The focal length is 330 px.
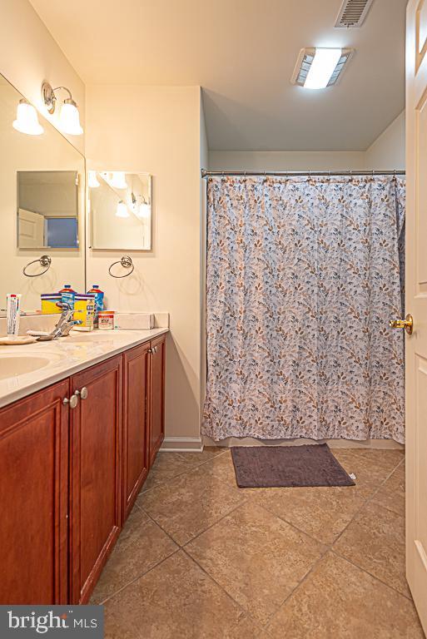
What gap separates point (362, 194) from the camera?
2.35 meters

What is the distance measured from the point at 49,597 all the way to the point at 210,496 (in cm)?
110

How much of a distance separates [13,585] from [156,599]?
699 mm

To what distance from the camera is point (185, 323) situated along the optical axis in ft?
7.72

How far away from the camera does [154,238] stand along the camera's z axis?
2.34 meters

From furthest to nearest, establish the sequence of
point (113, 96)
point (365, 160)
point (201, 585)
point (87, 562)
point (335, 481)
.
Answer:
point (365, 160), point (113, 96), point (335, 481), point (201, 585), point (87, 562)

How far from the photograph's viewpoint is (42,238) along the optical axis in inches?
71.0

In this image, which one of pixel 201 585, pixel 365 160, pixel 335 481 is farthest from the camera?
pixel 365 160

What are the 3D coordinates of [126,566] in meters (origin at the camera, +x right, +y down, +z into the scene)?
(-0.34, 0.96, 1.29)

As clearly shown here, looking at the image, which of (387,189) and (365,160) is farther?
(365,160)

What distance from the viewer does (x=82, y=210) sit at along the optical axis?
228 centimetres

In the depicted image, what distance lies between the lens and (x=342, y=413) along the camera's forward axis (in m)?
2.41

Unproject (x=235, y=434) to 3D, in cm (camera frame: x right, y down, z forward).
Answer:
(16, 84, 242)

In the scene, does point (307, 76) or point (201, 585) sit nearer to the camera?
point (201, 585)

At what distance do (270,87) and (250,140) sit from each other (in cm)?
75

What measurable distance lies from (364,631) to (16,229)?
205cm

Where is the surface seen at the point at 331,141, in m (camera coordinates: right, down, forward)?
(1.07, -1.62, 3.02)

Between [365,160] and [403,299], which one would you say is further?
[365,160]

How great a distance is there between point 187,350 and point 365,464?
4.57ft

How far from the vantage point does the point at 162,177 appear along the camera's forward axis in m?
2.33

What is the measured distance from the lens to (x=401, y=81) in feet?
7.29

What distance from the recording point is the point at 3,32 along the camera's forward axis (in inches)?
58.8

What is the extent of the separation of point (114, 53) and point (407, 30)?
5.29 feet
